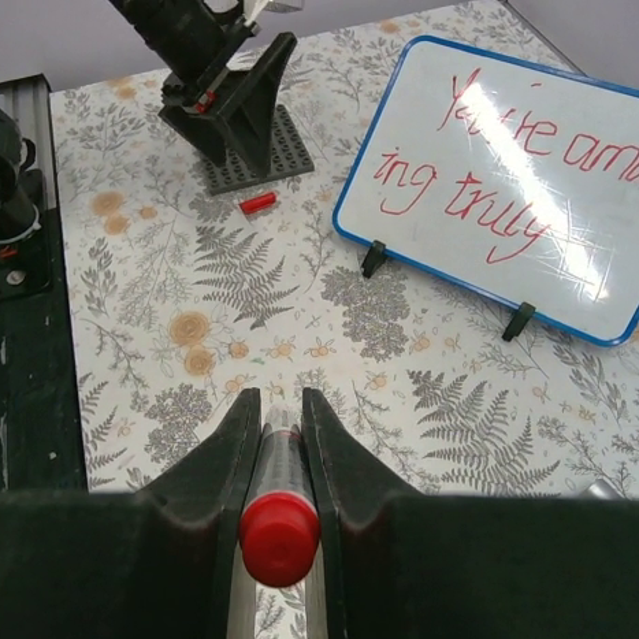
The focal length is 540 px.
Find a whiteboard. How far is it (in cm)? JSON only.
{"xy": [530, 182], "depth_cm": 49.1}
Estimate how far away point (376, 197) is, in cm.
54.6
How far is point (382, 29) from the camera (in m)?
0.811
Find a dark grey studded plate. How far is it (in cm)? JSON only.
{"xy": [290, 158], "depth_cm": 65.1}
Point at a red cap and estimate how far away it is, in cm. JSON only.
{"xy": [278, 524], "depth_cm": 6.9}
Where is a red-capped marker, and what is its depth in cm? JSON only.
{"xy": [263, 201], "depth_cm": 61.2}
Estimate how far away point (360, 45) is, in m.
0.789
